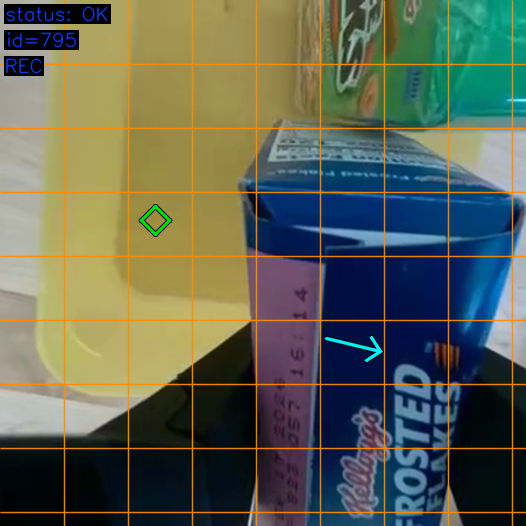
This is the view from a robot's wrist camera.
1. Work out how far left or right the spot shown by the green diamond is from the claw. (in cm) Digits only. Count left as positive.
7.5
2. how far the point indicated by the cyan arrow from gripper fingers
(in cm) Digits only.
4.2
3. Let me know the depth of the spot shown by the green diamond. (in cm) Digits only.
20.4
